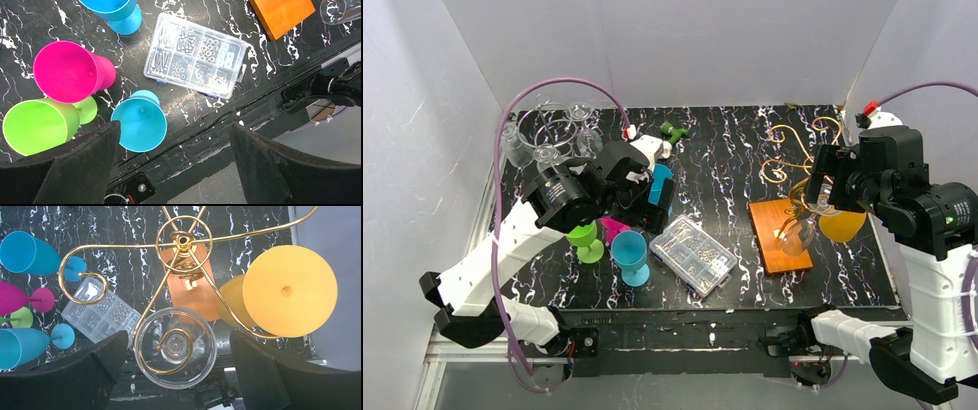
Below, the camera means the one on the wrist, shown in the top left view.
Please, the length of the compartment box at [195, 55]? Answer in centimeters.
20.0 cm
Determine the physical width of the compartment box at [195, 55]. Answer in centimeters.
13.4 cm
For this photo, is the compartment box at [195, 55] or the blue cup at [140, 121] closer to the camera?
the blue cup
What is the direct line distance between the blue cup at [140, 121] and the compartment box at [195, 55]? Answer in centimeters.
18.1 cm
